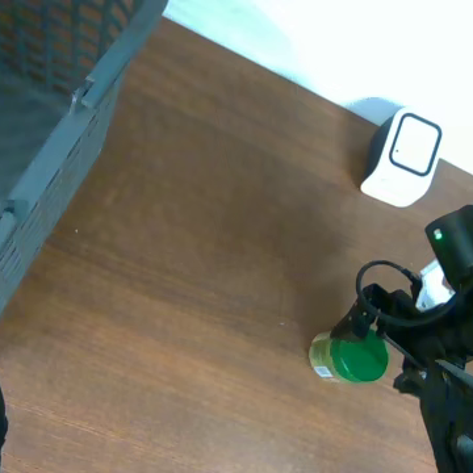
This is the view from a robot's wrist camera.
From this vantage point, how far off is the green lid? Its depth is about 47.3 centimetres.
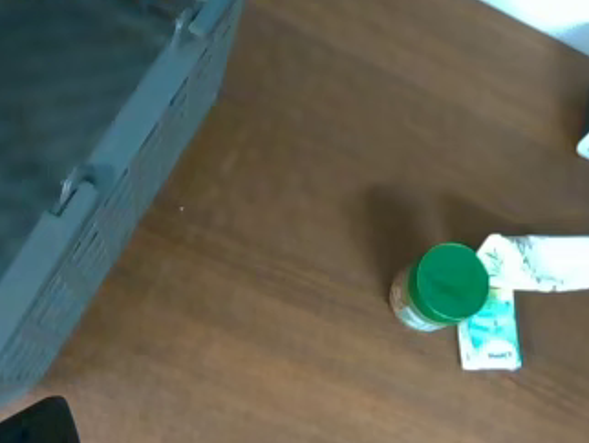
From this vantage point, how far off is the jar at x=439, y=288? Its depth is about 50.0 centimetres.
